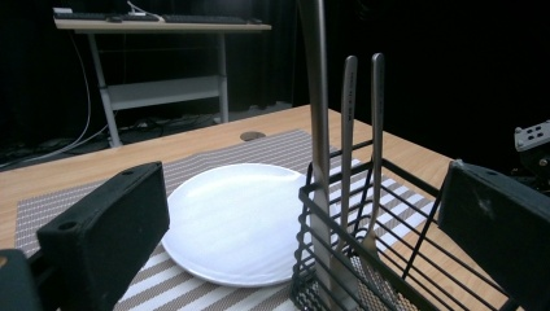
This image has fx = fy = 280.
Question: What's the distance to the point at (107, 160) from the camera position, in cm?
Answer: Approximately 43.5 centimeters.

Question: depth of the plate at (227, 219)
I need it in cm.
Answer: Its depth is about 32.6 centimeters.

Question: Could you check which is nearer to the camera, the point at (84, 189) or the point at (167, 96)?
Answer: The point at (84, 189) is the nearer one.

Question: Report the depth difference of the point at (90, 128) with respect to the point at (227, 214). I need it in cm.
Answer: 143.7 centimeters, approximately.

